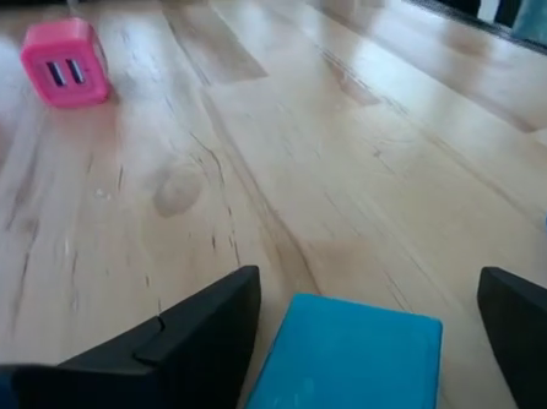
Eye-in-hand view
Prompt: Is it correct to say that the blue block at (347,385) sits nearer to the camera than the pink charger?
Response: Yes.

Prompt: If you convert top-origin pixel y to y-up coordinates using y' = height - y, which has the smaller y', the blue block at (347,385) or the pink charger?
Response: The blue block.

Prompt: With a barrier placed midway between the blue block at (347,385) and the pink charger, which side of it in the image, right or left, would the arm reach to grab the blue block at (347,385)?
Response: Right.

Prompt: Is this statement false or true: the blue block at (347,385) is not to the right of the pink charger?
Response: False.

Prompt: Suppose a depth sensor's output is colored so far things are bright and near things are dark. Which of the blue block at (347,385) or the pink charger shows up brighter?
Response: The pink charger.

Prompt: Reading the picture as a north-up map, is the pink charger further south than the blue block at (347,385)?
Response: No.

